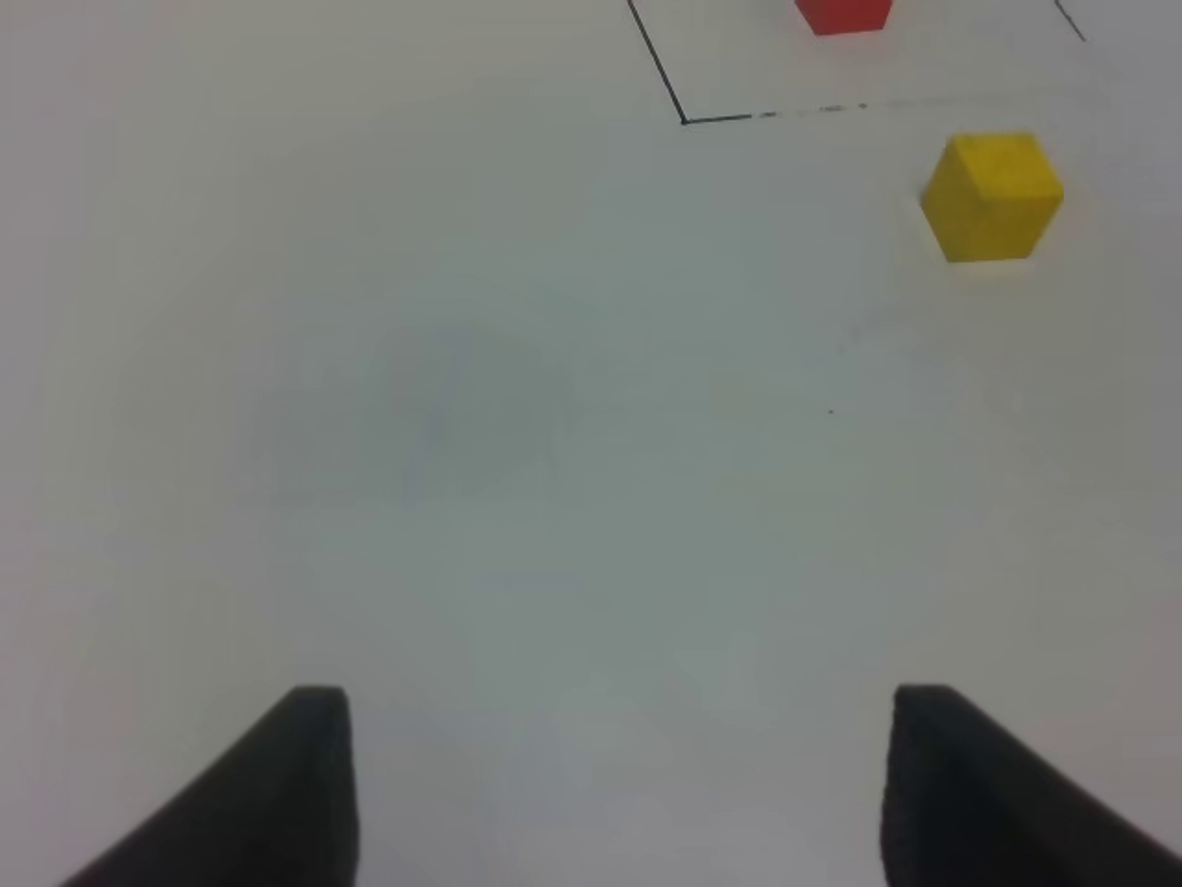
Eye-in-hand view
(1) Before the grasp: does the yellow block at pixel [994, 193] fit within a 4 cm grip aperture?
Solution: No.
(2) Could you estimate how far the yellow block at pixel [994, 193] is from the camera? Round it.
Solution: Measured from the camera, the yellow block at pixel [994, 193] is 46 cm away.
